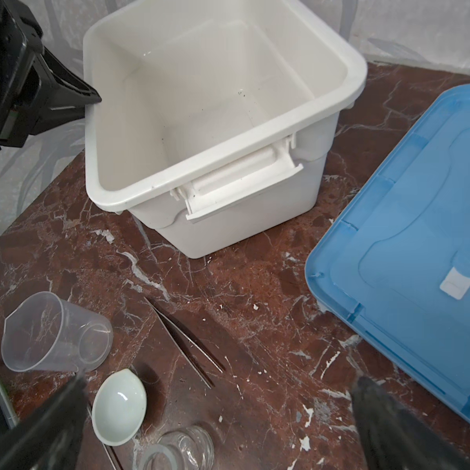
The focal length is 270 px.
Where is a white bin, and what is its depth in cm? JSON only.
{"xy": [224, 82], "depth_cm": 44.9}
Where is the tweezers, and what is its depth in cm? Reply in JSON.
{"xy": [164, 319], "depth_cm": 34.4}
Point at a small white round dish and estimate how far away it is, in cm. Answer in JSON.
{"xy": [120, 404], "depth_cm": 30.1}
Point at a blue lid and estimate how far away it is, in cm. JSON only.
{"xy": [457, 261], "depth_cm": 26.8}
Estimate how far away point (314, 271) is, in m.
0.304
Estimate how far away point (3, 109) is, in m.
0.203
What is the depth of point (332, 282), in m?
0.296
